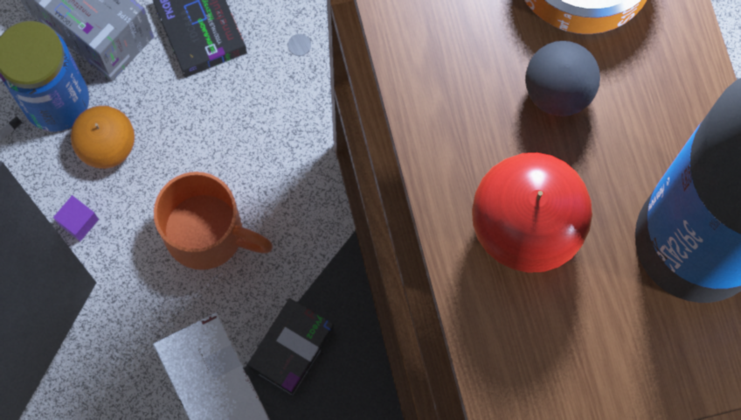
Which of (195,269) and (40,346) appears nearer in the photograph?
(40,346)

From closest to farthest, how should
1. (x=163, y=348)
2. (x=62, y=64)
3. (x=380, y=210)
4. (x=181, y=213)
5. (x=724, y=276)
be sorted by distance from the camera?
(x=724, y=276)
(x=163, y=348)
(x=380, y=210)
(x=62, y=64)
(x=181, y=213)

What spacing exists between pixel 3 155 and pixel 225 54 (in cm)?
24.0

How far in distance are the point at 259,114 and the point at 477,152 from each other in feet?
2.102

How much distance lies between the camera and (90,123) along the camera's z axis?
1445mm

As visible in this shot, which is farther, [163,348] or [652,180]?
[163,348]

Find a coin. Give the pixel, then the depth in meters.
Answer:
(299, 45), 1.525 meters

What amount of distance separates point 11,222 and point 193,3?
1.588ft

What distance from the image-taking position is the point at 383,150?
1090 mm

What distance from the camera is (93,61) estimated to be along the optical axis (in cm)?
149.7

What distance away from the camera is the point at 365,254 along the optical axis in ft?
4.778

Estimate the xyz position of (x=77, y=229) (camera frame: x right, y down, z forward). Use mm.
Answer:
(-280, 19, 1446)

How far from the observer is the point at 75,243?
1472mm

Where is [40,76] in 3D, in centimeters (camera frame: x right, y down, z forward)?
(-29.9, -12.1, 136.9)

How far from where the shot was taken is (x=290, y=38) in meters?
1.527

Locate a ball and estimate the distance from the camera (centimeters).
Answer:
[562, 78], 86.2 centimeters

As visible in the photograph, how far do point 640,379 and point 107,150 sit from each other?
0.727 meters

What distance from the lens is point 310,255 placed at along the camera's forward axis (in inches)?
57.91

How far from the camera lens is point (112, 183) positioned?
4.881ft
